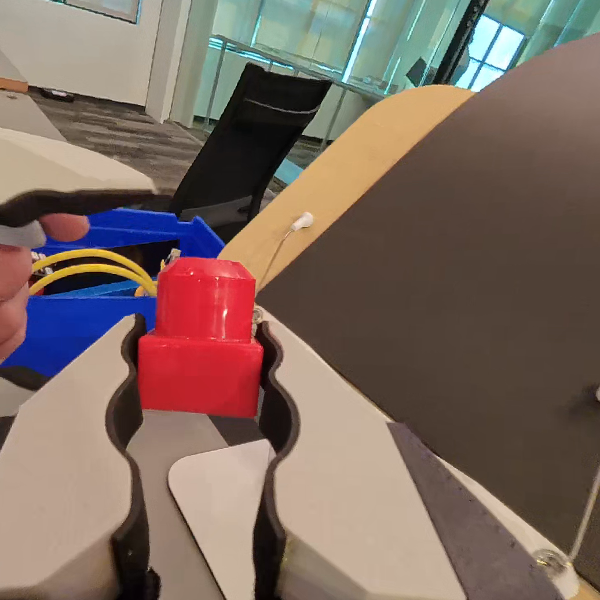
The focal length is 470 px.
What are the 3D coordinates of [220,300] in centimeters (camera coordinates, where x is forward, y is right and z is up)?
(11.7, -2.1, -0.1)

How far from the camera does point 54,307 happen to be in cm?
36.7

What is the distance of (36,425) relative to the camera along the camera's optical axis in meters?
0.079

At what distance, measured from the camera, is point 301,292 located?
0.316 metres

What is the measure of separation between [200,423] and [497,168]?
315 mm

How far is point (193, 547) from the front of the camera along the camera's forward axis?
324 mm

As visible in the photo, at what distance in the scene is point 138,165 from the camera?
11.608 feet

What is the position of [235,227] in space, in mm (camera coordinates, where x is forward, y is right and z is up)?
(1619, -235, 229)

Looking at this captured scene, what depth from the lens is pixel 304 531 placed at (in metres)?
0.068

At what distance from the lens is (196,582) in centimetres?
30.1

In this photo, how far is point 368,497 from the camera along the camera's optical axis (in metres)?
0.077

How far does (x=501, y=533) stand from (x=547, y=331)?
224mm

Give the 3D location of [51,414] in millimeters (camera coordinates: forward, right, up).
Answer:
(83, -49, -23)

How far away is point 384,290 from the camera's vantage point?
1.004 ft

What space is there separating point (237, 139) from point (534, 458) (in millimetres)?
1116
